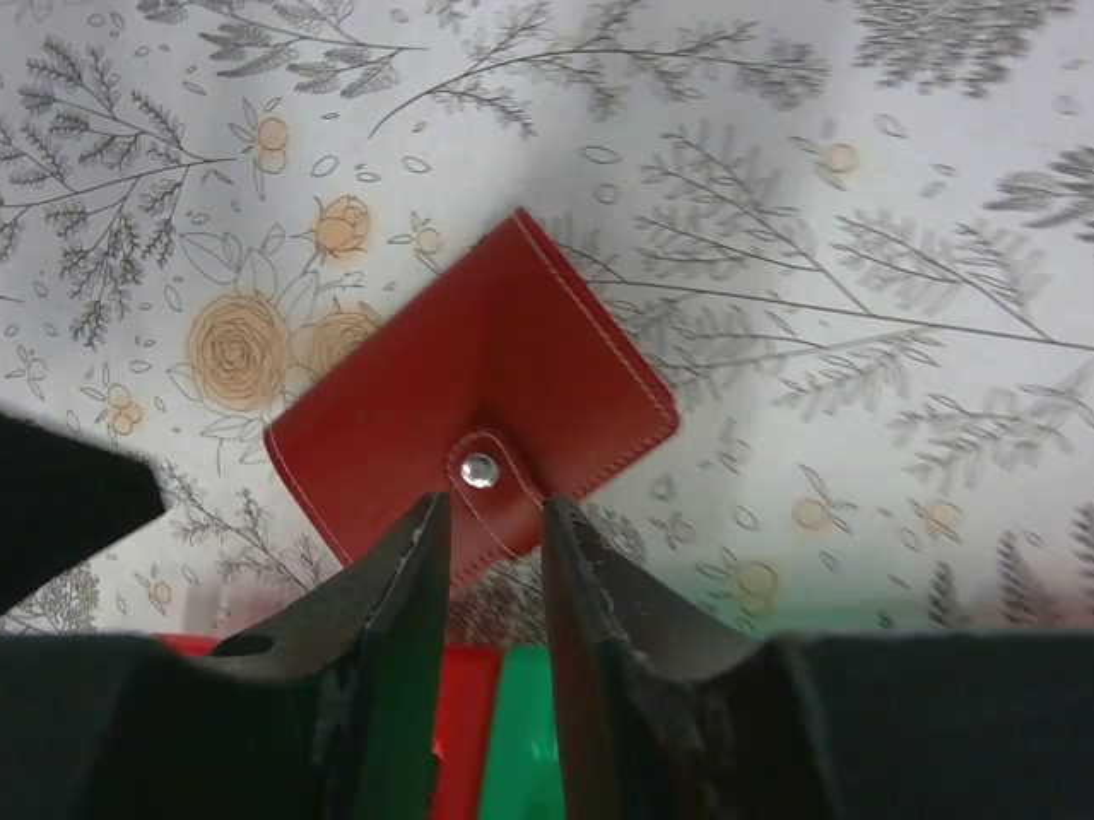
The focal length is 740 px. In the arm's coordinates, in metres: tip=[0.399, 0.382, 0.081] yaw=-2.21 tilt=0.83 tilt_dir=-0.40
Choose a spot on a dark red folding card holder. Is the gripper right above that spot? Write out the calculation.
Dark red folding card holder: at (503, 374)
Where the gripper would land: (548, 470)
Error right in the picture ≈ -0.012 m
Error up in the picture ≈ 0.026 m
Picture right, in the arm's axes = (cos(yaw), sin(yaw)) = (cos(-2.21), sin(-2.21)) = (-0.597, -0.803)
Picture up, in the arm's axes = (-sin(yaw), cos(yaw)) = (0.803, -0.597)
Move = error right * picture right + error up * picture up = -0.012 * (-0.597, -0.803) + 0.026 * (0.803, -0.597) = (0.028, -0.006) m
Goal = tip + move = (0.399, 0.382) + (0.028, -0.006) = (0.427, 0.376) m
Length of the move = sqrt(0.028^2 + (-0.006)^2) = 0.029 m
Lined up (within 0.02 m)? 0.029 >= 0.02, so no
